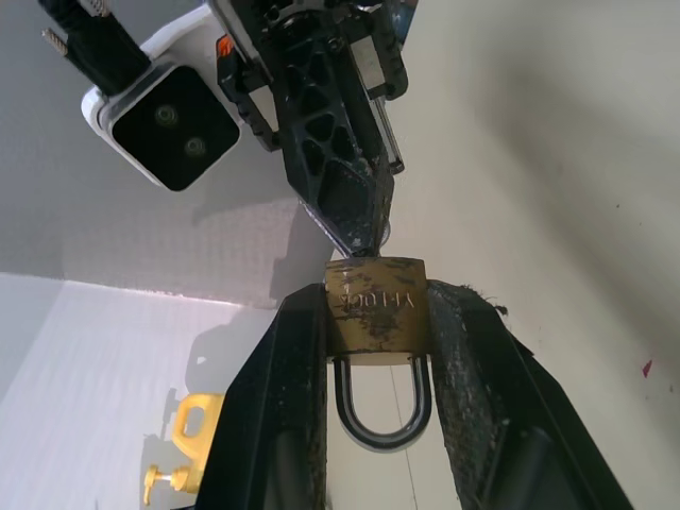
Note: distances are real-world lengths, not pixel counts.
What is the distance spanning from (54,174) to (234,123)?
2.074 ft

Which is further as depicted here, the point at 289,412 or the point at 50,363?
the point at 50,363

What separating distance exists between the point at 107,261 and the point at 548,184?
2.527 feet

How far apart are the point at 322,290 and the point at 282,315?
16mm

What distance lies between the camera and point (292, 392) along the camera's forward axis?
0.063 m

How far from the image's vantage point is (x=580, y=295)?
188 mm

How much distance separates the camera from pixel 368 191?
110 mm

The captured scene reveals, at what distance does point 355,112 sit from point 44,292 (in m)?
0.873

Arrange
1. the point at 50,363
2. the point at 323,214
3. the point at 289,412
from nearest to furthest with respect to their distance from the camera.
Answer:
the point at 289,412 → the point at 323,214 → the point at 50,363

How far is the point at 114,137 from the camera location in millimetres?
143

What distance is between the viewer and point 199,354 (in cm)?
75.9

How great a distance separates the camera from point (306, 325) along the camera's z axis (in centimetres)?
7.9

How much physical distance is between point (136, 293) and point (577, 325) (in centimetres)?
81.4

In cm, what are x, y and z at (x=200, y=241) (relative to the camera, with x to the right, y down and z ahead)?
(-25.5, -3.2, 75.8)

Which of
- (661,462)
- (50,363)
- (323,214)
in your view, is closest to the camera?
(323,214)

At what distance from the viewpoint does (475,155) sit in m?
0.300

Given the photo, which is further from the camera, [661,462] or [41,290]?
[41,290]

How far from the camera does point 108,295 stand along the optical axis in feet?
2.632

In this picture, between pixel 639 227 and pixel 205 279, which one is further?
pixel 205 279

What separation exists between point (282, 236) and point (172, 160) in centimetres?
62.6

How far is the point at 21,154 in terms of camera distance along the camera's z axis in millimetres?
610

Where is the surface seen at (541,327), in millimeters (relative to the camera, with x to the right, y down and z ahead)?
(101, 35, 208)

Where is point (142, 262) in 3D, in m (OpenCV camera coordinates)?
(-0.369, 0.007, 0.775)
